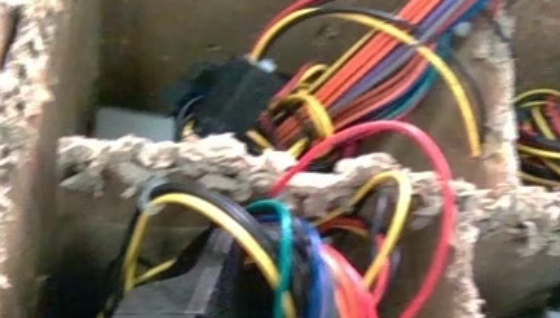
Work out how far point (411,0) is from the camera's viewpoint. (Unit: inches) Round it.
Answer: It's 7 in away.
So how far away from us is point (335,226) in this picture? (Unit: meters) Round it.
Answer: Maybe 0.18 m.
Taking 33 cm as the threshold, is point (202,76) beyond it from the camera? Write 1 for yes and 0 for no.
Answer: 0
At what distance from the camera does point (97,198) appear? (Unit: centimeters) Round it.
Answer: Somewhere near 16 cm.
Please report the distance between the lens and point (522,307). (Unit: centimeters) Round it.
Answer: Around 26 cm.
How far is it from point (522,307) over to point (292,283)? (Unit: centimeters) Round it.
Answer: Roughly 15 cm.
